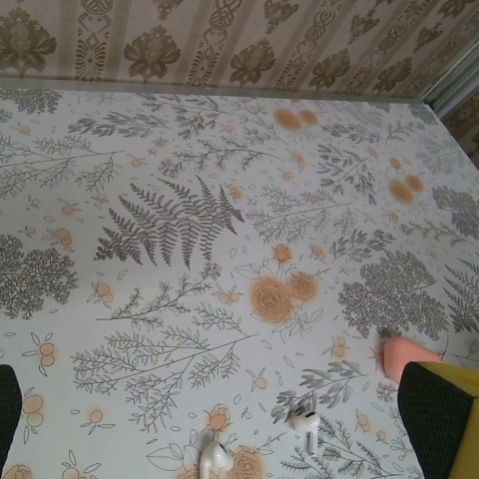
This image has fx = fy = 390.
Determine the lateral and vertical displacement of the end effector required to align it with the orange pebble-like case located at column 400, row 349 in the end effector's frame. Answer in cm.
18.4 cm right, then 17.8 cm down.
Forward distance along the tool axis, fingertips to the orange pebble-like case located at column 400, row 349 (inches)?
8.3 in.
